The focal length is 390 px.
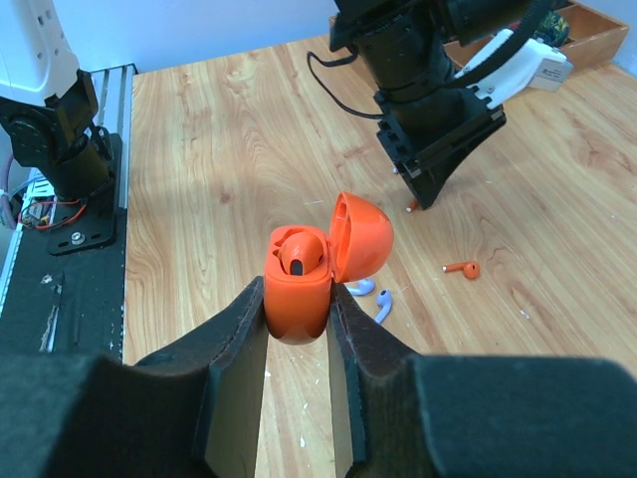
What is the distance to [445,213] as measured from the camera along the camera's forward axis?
415mm

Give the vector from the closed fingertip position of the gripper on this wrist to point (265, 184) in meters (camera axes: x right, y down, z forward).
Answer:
(-0.054, -0.081, 0.314)

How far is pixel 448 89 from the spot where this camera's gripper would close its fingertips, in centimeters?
22.4

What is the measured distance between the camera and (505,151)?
0.468 meters

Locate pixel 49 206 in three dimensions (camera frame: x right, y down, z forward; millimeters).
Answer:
(-321, -36, 463)

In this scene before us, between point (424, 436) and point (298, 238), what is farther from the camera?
point (298, 238)

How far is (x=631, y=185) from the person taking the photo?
1.379 feet

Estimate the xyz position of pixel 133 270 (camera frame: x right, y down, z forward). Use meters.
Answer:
(-0.188, 0.035, 0.399)

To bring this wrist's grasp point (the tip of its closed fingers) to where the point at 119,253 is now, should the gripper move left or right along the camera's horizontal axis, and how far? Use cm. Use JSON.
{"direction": "left", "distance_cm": 20.4}

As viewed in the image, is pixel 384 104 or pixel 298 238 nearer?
pixel 298 238

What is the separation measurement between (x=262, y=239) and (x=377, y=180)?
0.152 m

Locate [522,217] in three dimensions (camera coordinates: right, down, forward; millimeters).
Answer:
(217, -20, 404)

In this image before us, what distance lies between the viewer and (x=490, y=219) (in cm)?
40.6

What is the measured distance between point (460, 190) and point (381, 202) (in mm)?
90

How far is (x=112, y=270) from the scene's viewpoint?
1.311 ft

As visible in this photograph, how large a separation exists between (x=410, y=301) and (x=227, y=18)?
568 millimetres

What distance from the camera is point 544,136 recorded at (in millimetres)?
479

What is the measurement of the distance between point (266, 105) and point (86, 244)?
0.306 meters

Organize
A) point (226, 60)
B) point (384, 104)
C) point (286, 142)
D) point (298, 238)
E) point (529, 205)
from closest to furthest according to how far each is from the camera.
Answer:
1. point (298, 238)
2. point (384, 104)
3. point (529, 205)
4. point (286, 142)
5. point (226, 60)

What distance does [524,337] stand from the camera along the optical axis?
0.326 metres

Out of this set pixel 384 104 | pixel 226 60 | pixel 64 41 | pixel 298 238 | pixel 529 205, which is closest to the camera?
pixel 298 238

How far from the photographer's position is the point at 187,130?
0.541 metres

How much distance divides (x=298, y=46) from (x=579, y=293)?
56.7 cm

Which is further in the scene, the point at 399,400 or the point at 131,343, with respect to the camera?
the point at 131,343

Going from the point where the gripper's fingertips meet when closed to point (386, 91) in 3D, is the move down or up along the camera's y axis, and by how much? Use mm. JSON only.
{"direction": "up", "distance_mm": 132}

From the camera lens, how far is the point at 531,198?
419 mm

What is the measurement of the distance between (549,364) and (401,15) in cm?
26.5
